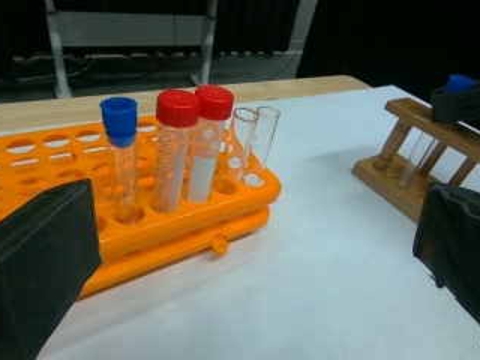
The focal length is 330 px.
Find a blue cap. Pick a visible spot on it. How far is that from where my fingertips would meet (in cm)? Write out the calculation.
Where the fingertips would meet: at (252, 202), depth ≈ 11.4 cm
Blue cap: at (117, 107), depth ≈ 14.6 cm
Ahead = object depth − fingertip depth = 14.6 − 11.4 = 3.2 cm
Right of the fingertips ≈ -5.8 cm
Down from the fingertips ≈ -4.0 cm
Distance = √(ahead² + right² + down²) = √(3.2² + (-5.8)² + (-4.0)²) = 7.7 cm
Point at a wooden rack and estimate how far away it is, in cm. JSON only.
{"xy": [378, 170], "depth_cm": 33.5}
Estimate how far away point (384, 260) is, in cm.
26.0
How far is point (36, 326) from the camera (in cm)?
6.4
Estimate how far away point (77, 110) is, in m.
0.397
